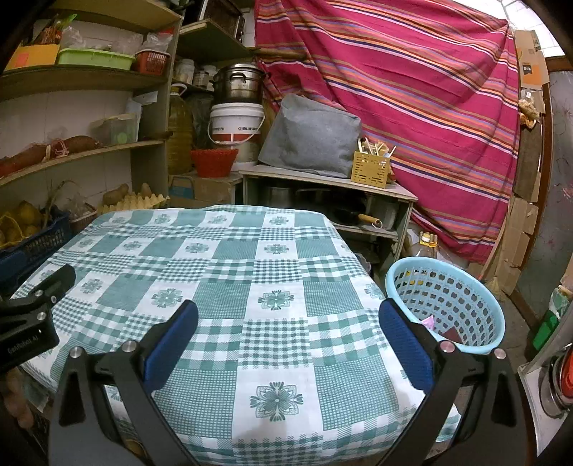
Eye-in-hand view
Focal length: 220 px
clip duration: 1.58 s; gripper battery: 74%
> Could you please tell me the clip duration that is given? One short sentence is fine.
The clip duration is 1.58 s.
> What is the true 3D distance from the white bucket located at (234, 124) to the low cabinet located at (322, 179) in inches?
about 22.1 inches
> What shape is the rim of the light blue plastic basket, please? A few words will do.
round, roughly circular
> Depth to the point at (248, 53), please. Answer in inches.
about 39.5 inches
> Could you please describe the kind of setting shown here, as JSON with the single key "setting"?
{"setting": "cluttered kitchen or storage area"}
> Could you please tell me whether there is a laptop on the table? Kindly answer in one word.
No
